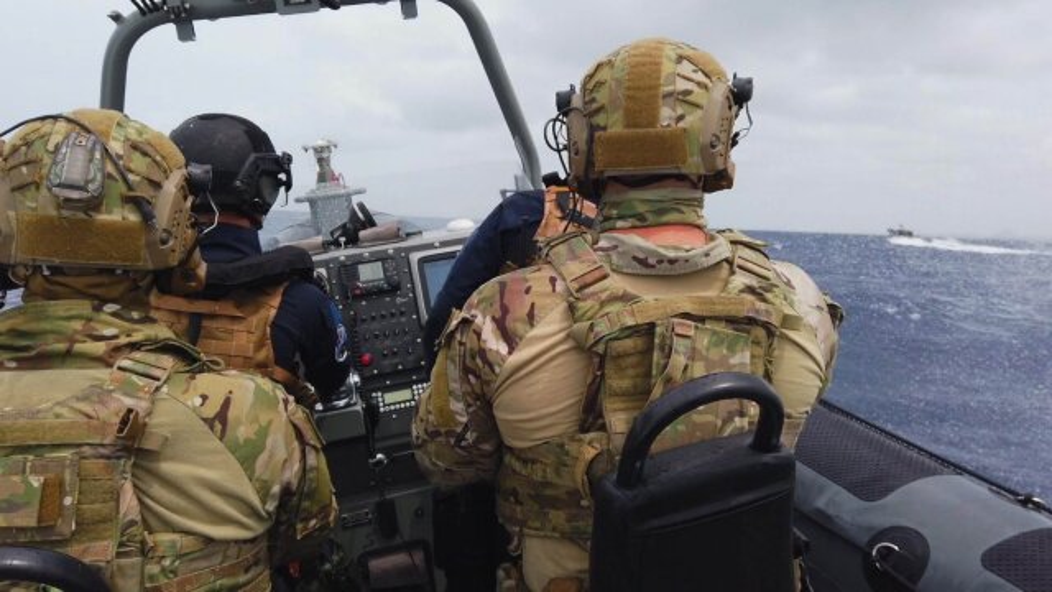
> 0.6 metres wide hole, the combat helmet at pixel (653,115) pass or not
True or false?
true
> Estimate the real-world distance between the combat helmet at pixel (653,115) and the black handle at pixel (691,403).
0.52 metres
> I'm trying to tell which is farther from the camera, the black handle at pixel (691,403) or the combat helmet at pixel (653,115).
the combat helmet
